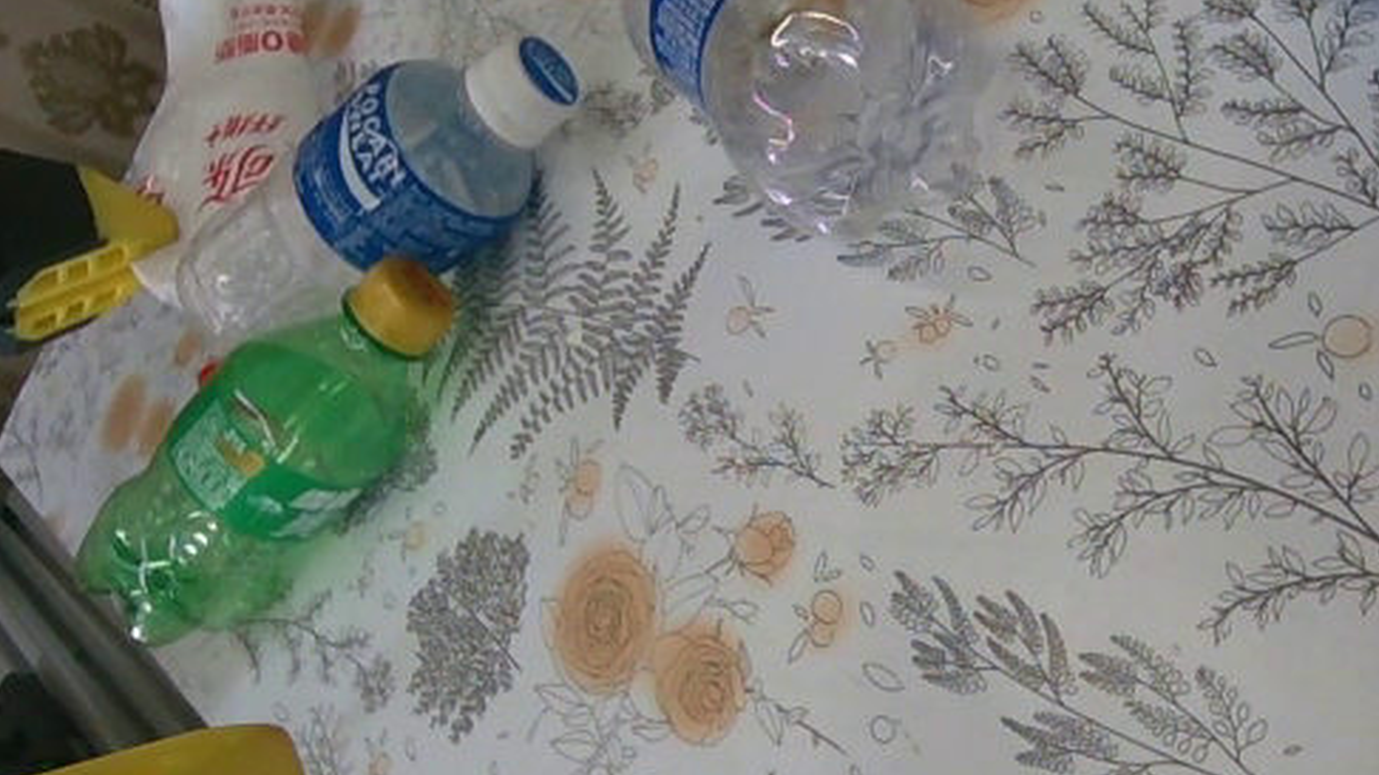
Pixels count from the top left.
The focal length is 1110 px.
How far should the jaws open to grab the green bottle, in metres?
Answer:
roughly 0.058 m
